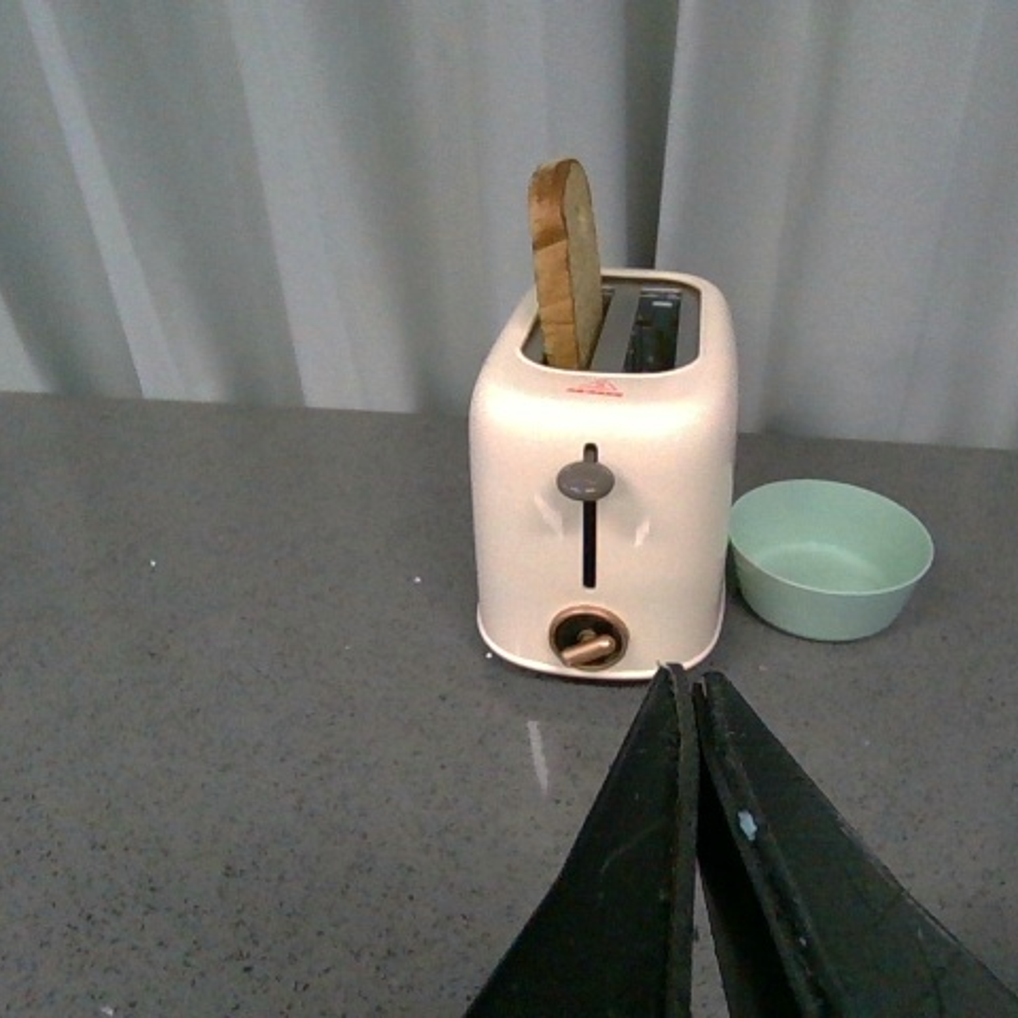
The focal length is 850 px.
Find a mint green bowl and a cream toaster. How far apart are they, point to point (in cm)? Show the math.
Mint green bowl: at (832, 556), depth ≈ 55.4 cm
Cream toaster: at (601, 465), depth ≈ 35.3 cm
Offset in the image plane ≈ 15.7 cm
Depth offset = 55.4 − 35.3 = 20.1 cm
Distance = √(offset in the image plane² + depth offset²) = √(15.7² + 20.1²) = 25.5 cm
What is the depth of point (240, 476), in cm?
64.5
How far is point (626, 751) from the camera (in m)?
0.08
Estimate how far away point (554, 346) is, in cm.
41.7
